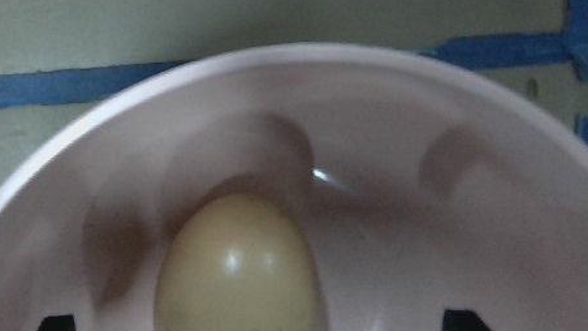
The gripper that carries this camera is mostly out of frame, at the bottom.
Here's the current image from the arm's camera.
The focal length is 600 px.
Input: What distance is the egg from the robot's fingertips? Round it.
Output: 0.02 meters
